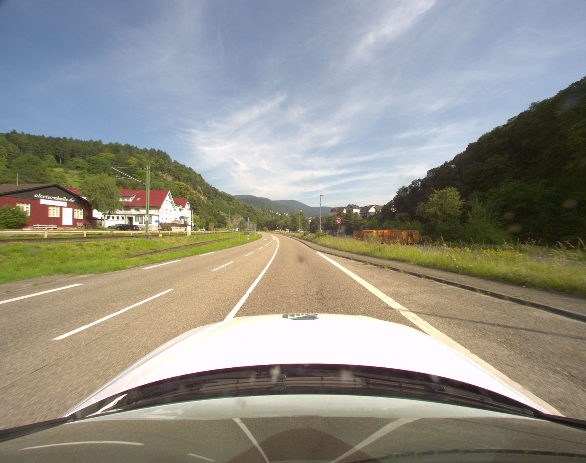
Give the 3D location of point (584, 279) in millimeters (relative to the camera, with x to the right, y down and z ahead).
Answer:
(6225, 1045, 4756)

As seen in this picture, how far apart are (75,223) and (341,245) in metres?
50.4

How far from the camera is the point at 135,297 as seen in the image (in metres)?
5.77

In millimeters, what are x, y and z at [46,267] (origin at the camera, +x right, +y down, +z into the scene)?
(-11888, 1759, 10387)

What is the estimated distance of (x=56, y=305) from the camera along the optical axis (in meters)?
5.19

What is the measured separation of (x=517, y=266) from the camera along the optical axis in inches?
239

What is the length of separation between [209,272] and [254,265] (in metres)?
2.22

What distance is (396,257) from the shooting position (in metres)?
10.8

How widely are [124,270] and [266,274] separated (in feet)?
22.6

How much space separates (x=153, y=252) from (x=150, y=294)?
1604 centimetres

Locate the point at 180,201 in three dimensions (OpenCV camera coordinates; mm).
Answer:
(-40324, -9813, 75551)

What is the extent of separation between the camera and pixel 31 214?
34746 mm

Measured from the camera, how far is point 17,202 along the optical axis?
33.0 metres

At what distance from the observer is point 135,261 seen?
13.6 metres

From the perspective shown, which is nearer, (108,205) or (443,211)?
(443,211)

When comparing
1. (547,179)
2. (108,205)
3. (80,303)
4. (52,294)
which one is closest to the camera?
(80,303)

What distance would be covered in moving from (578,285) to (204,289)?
8.90 m

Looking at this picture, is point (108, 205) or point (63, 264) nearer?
point (63, 264)

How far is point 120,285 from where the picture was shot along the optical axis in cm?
718

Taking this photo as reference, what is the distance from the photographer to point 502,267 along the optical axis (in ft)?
21.1

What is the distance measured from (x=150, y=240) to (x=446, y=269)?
2592 cm

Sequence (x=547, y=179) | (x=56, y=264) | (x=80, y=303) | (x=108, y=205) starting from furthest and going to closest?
(x=547, y=179) > (x=108, y=205) > (x=56, y=264) > (x=80, y=303)

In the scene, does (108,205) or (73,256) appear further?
(108,205)
